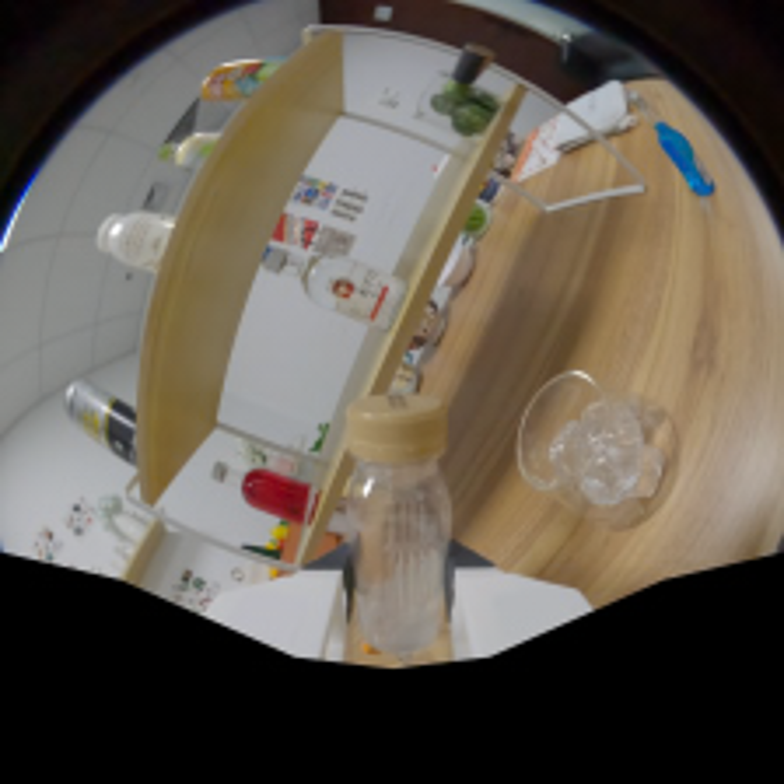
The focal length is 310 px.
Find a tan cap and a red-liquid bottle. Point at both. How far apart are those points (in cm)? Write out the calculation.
Tan cap: at (393, 425), depth ~ 8.7 cm
Red-liquid bottle: at (278, 495), depth ~ 23.6 cm
Difference across the image ~ 12.3 cm
Depth difference = 23.6 - 8.7 = 14.9 cm
Straight-line distance = sqrt(difference across the image**2 + depth difference**2) = sqrt(12.3**2 + 14.9**2) = 19.3 cm
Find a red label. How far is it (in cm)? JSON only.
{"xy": [341, 281], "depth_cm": 18.3}
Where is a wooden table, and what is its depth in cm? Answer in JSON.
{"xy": [596, 281], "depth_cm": 22.6}
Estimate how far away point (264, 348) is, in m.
1.957
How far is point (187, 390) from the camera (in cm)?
25.5
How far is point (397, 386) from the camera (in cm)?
60.3
